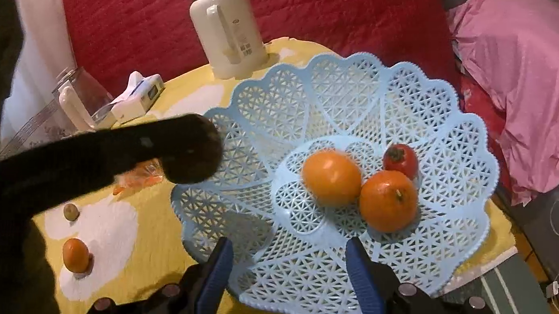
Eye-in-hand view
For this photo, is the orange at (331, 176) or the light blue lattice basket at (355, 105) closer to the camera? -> orange
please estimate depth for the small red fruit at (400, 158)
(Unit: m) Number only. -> 0.163
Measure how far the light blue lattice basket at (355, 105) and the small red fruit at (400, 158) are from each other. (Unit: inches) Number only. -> 3.0
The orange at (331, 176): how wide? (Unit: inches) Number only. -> 1.4
